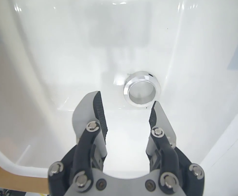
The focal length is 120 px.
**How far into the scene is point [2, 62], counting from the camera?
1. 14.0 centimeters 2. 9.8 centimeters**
1

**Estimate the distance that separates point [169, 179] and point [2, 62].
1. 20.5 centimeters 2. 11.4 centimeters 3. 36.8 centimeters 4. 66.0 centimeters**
1

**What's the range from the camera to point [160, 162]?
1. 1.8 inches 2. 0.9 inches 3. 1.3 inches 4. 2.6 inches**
4

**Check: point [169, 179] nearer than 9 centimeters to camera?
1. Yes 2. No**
1

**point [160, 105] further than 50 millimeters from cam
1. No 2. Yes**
2

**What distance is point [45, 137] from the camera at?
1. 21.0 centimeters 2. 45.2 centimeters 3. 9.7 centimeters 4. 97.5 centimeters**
1

